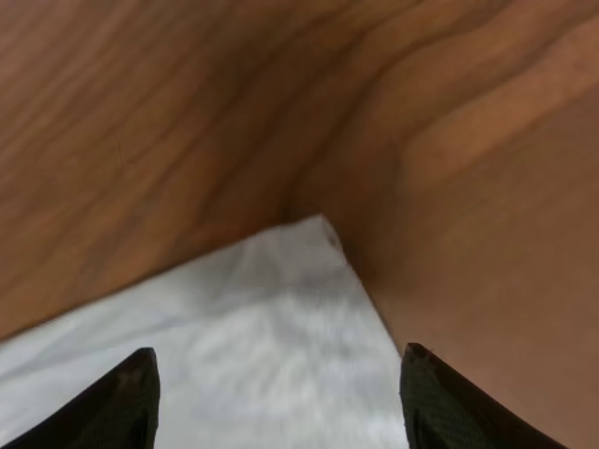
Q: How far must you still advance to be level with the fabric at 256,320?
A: Approx. 4.8 centimeters.
